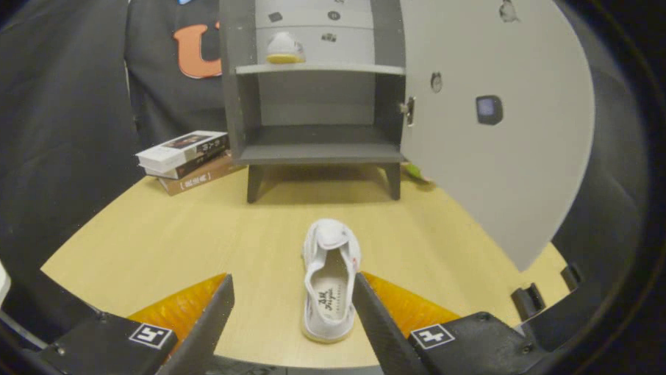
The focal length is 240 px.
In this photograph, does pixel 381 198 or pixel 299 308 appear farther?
pixel 381 198

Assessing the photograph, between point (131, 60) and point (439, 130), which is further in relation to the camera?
point (131, 60)

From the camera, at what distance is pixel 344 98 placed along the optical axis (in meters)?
0.657

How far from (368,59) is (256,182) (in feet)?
1.680

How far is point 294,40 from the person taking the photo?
374 millimetres

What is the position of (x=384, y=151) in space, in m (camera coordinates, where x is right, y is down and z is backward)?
(0.105, -0.084, -0.478)

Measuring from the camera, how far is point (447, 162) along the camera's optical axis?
321mm

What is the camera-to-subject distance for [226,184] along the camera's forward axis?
0.606 metres

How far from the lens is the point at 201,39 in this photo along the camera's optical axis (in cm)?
62.6

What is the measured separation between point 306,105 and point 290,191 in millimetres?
296

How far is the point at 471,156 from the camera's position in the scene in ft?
0.876

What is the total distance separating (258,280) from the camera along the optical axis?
0.305 m

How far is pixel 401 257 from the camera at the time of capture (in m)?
0.364

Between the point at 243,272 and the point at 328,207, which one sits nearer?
the point at 243,272

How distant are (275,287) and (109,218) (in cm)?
49.3

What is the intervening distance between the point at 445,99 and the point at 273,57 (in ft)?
0.982

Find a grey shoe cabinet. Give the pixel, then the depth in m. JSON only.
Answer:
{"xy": [314, 50], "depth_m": 0.581}

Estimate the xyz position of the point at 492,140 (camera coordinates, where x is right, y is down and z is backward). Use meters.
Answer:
(0.185, -0.061, -0.225)
